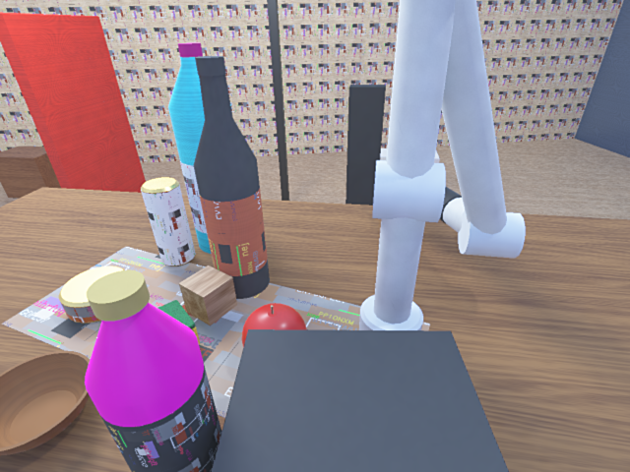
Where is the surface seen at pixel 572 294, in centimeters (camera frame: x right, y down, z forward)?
(35.8, 8.1, 48.8)

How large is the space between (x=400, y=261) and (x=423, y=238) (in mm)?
291

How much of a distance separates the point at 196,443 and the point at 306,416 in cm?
8.0

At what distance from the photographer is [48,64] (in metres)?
1.453

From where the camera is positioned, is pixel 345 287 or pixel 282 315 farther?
pixel 345 287

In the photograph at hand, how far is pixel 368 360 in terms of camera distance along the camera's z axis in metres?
0.288

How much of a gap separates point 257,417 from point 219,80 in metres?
0.325

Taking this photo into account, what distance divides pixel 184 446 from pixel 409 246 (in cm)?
25.0

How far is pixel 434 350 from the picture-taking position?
29.6 cm

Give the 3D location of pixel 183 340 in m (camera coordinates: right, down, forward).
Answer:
(-0.085, 0.068, 0.228)

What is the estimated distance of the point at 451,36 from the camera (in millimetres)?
281

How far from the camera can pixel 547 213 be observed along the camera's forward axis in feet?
7.995

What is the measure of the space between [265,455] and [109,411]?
9.8 cm

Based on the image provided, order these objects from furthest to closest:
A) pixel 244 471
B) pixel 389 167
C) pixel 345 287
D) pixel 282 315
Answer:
pixel 345 287 > pixel 282 315 > pixel 389 167 > pixel 244 471

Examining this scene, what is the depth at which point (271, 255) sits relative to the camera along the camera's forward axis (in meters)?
0.587

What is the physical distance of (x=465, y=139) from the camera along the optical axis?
0.341 metres

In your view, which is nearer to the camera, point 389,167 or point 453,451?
point 453,451

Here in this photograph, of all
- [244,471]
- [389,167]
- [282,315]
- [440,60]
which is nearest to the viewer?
[244,471]

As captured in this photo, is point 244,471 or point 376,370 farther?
point 376,370

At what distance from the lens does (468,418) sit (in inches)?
9.62

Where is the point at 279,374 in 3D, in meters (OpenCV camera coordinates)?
(-0.029, 0.110, 0.278)

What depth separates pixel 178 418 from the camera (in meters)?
0.225

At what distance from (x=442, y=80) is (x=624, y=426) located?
1.179 ft
